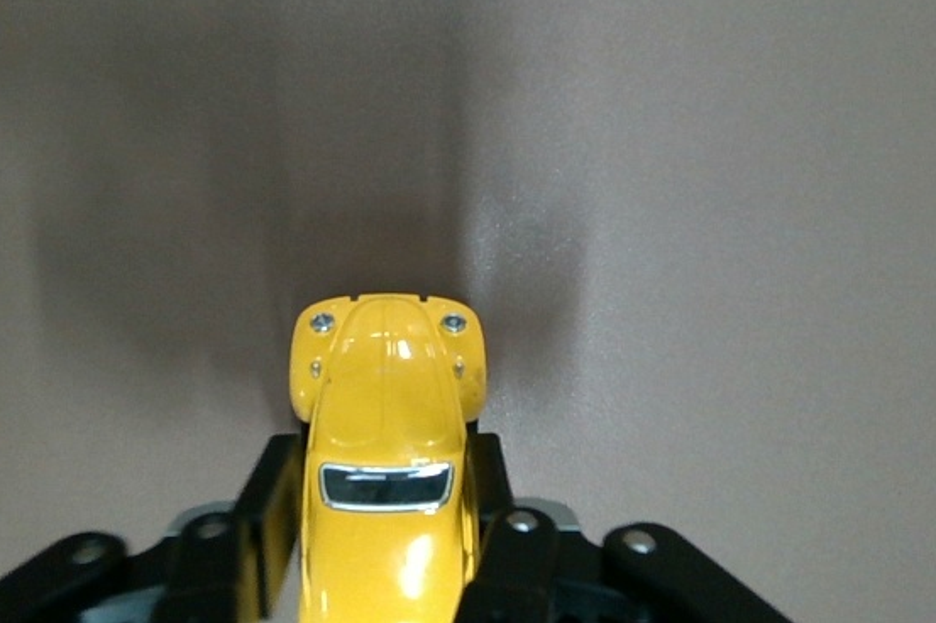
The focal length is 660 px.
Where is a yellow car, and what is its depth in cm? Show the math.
Position in the image: (385, 366)
Endpoints: (307, 462), (466, 462)
Apparent size = 466 - 307 = 159 px
Real size ≈ 3.3 cm
Depth = focal length · real size / apparent size = 660 · 3.3 / 159 = 13.7 cm
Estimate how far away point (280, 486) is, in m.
0.14
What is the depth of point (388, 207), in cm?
16.2
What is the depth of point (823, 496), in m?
0.18
